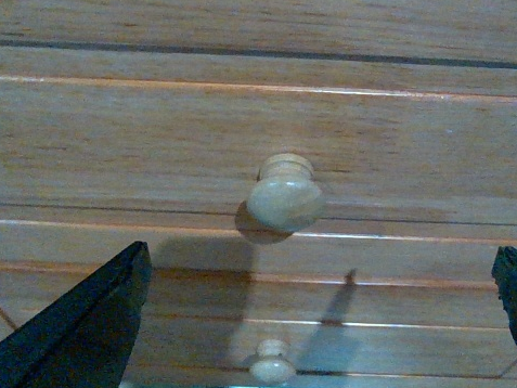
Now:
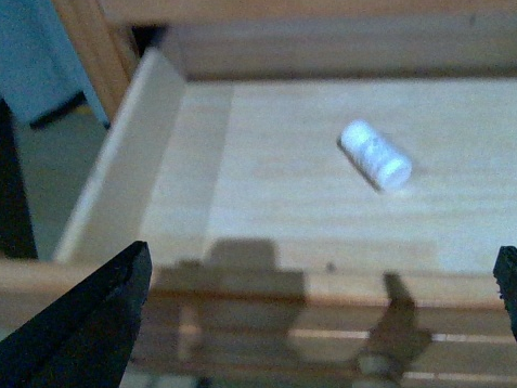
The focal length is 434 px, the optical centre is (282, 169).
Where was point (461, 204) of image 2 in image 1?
out of view
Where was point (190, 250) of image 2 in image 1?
out of view
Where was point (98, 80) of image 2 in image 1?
out of view
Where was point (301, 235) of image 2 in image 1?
out of view
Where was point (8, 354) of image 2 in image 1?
on the gripper
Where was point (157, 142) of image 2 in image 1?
out of view
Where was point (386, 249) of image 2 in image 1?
out of view
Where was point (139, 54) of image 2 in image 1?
out of view
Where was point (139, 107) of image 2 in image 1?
out of view
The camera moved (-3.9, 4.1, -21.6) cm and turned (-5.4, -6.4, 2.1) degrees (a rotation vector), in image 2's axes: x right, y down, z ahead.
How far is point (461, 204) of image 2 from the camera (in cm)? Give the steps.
Same point in image 1: out of view, so can't triangulate
Estimated depth ≈ 32.8 cm
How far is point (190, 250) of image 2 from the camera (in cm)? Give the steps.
Same point in image 1: out of view, so can't triangulate
Estimated depth ≈ 31.9 cm
